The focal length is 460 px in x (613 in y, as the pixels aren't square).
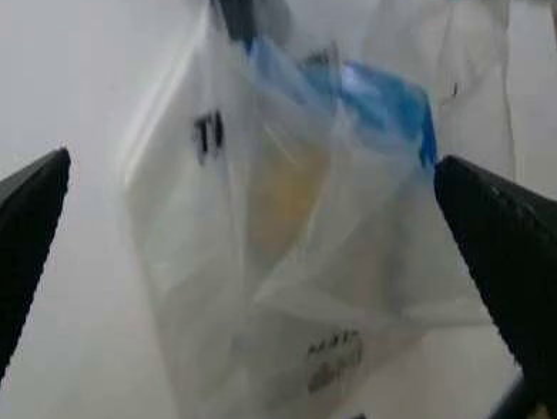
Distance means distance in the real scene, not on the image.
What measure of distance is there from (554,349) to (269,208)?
0.349 m

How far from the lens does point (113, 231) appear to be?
0.377m

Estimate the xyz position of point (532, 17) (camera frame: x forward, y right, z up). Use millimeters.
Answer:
(690, 355, 204)

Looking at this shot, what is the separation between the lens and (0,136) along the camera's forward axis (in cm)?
32.3

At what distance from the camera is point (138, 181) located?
14.75 inches

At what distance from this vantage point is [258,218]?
43.4 cm

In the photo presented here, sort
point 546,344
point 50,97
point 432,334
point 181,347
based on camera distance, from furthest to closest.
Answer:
point 432,334
point 181,347
point 50,97
point 546,344

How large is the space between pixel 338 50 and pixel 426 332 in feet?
0.969

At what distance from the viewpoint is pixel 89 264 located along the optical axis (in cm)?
36.8

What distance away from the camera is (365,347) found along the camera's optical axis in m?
0.542

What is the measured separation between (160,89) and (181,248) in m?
0.106

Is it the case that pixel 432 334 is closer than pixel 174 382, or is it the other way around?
pixel 174 382

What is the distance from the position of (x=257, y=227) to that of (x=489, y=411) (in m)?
0.449

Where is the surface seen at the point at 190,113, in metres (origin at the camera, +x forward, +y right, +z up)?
(0.391, -0.076, 0.062)

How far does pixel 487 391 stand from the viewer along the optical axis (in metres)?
0.690

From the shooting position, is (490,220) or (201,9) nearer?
(490,220)

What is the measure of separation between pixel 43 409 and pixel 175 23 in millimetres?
266

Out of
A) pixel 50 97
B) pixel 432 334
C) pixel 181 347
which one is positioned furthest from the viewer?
pixel 432 334

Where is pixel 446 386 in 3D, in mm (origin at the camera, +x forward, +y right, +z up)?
(639, 212, -169)

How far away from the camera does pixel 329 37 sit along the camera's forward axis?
1.528ft

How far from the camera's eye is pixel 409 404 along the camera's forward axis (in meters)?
0.601

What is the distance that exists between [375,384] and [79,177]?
378 millimetres

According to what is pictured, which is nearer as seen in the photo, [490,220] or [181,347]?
[490,220]
